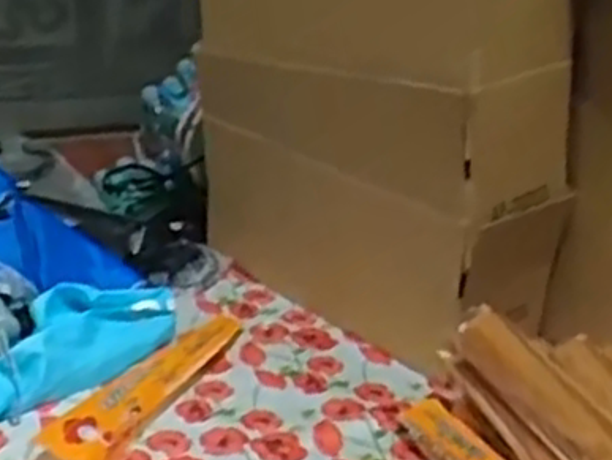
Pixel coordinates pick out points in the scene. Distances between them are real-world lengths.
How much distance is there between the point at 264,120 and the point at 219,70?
88mm

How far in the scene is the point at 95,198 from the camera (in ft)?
5.482

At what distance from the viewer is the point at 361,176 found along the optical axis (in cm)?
111.9

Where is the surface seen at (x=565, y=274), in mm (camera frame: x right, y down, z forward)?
(276, 47, 1084)

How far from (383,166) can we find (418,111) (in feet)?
0.308

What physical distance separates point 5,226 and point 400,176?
1.502 feet

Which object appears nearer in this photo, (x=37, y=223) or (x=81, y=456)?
(x=81, y=456)

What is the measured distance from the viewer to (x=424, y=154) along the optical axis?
1.014m

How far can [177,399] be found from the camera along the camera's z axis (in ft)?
3.352

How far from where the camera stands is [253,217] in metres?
1.282

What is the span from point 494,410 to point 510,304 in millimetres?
239

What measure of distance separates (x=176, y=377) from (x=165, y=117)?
78.1cm

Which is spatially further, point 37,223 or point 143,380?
point 37,223

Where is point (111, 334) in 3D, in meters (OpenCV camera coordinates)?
(-0.204, 0.109, 1.061)

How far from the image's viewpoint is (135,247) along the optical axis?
128.7 cm

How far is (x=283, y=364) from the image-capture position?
3.575ft

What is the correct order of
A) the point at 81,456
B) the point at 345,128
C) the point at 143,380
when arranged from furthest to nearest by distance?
the point at 345,128, the point at 143,380, the point at 81,456

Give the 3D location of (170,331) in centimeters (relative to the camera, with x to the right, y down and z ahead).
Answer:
(-14.9, 11.1, 111.2)

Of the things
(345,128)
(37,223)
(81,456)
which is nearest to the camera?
(81,456)

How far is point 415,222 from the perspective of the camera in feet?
3.481

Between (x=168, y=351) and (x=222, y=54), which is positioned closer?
(x=168, y=351)

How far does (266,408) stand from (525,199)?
333 mm

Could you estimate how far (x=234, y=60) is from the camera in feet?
3.999
